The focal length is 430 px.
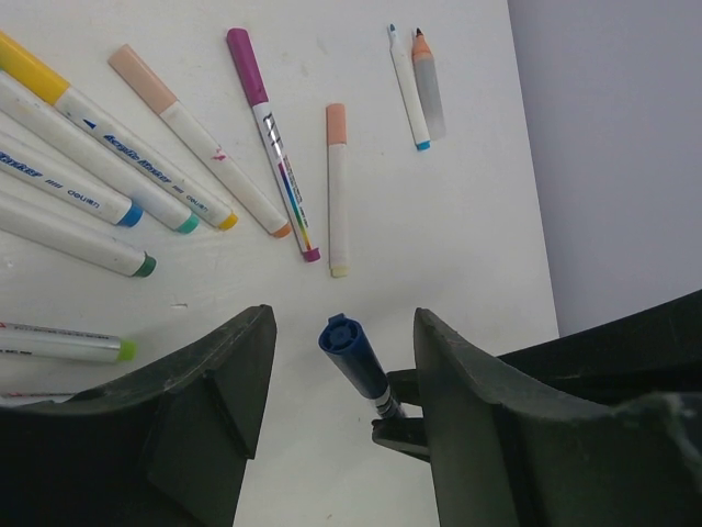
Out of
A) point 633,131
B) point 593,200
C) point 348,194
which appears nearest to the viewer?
point 348,194

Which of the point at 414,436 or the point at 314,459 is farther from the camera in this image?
the point at 314,459

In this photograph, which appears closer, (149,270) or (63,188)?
(63,188)

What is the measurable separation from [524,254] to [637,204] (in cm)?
19.1

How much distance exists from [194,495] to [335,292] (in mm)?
217

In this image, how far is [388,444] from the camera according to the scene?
0.16 metres

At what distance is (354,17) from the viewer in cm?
34.0

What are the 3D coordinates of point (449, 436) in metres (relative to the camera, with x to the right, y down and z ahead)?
(0.020, 0.037, 0.093)

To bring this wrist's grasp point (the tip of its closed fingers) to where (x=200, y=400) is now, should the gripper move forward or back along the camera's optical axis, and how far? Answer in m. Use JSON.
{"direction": "back", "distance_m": 0.065}

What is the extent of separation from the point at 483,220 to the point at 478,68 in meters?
0.19

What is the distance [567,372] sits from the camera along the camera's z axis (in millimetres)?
143

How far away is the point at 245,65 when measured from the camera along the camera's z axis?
0.24 m

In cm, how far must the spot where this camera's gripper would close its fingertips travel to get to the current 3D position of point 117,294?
10.9

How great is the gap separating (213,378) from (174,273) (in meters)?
0.14

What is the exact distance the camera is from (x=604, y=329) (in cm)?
14.3

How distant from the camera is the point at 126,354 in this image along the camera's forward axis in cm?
18.4

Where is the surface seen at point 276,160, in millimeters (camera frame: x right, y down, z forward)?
(-47, -64, 258)

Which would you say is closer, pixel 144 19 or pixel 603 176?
pixel 144 19

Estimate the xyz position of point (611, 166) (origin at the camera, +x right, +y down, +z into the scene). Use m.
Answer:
(0.379, -0.150, 0.630)

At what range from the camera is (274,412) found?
24.9cm

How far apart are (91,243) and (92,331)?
0.123 feet

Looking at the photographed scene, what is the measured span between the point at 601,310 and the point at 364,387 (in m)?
0.67

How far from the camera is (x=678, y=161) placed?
0.58 m

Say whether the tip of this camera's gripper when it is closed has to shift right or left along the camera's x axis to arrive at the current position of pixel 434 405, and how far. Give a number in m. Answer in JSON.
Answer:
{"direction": "right", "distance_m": 0.025}

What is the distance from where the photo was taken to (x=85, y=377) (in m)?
0.18

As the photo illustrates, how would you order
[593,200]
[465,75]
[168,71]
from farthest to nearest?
[593,200]
[465,75]
[168,71]

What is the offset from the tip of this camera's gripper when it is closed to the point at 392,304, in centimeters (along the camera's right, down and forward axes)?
(3.4, 1.4, 19.6)
